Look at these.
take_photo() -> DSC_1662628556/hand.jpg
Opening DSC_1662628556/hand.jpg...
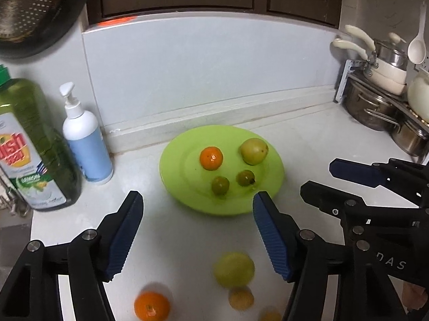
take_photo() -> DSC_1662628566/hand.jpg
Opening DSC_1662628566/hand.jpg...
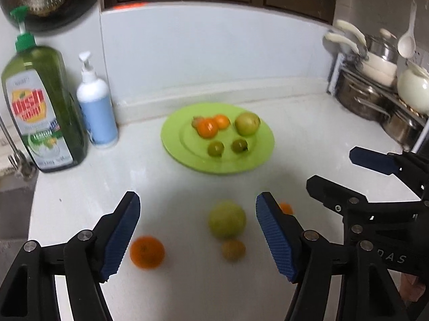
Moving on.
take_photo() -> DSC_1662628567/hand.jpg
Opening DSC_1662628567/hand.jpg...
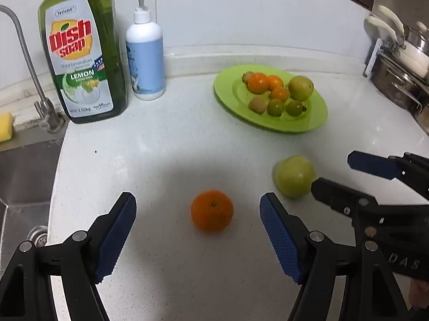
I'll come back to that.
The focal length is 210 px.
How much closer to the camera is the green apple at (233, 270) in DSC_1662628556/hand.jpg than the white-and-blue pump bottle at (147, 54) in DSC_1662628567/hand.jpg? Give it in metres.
0.095 m
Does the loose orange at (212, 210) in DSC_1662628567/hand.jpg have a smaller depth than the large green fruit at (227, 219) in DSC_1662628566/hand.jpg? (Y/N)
Y
